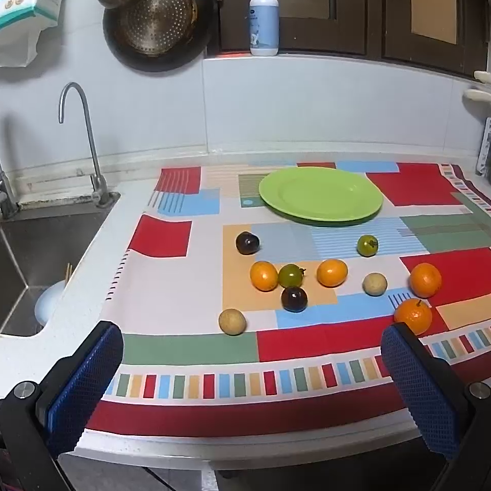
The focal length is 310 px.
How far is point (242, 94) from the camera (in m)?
0.589
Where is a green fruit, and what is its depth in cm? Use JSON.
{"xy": [367, 244], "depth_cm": 39.0}
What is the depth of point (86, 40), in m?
0.486
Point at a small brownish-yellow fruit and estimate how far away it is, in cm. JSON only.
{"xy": [231, 320], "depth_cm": 29.1}
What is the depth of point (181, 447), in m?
0.197
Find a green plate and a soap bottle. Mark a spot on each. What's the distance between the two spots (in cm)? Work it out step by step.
Green plate: at (310, 194), depth: about 55.5 cm
Soap bottle: at (262, 4), depth: about 49.1 cm
Offset in the image plane: about 38.5 cm
Depth offset = 55.5 - 49.1 = 6.4 cm
Distance = sqrt(offset in the image plane^2 + depth offset^2) = sqrt(38.5^2 + 6.4^2) = 39.0 cm
